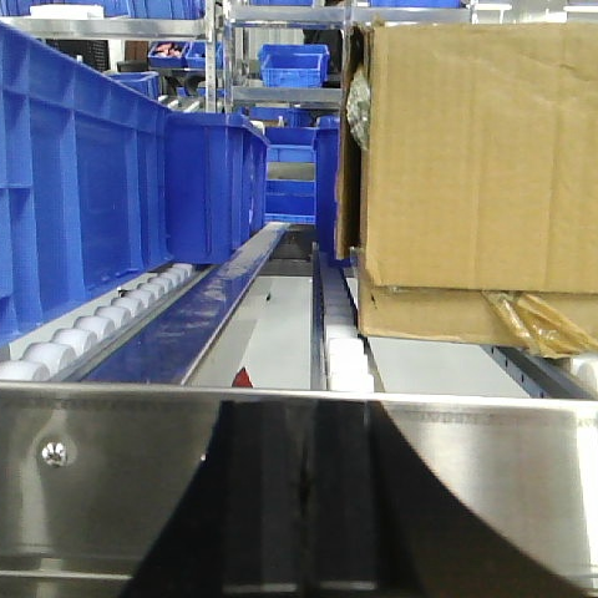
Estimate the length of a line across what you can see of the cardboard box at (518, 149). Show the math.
Real size: about 18.8 cm
Edges: (518, 25), (518, 344)
Size in the image = 344 - 25 = 319 px
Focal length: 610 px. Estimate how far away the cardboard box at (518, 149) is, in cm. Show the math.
Distance from the camera = focal length * real size / size in the image = 610 * 18.8 / 319 = 35.9 cm
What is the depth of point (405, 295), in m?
0.39
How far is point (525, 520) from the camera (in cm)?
21.4
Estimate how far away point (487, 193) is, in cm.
36.6
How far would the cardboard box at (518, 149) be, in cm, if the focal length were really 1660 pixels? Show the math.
Distance from the camera = focal length * real size / size in the image = 1660 * 18.8 / 319 = 97.8 cm
